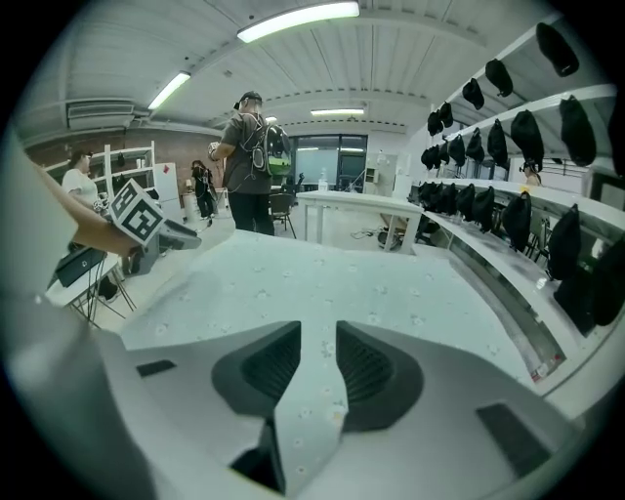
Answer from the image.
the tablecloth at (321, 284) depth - 11 inches
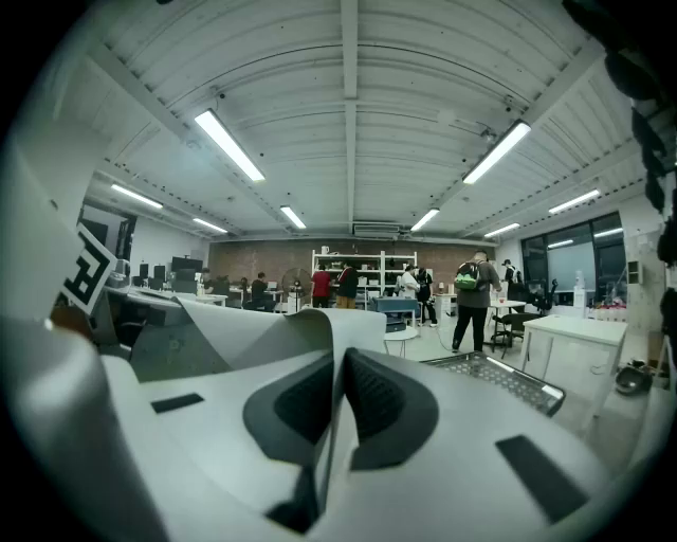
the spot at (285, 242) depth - 192 inches
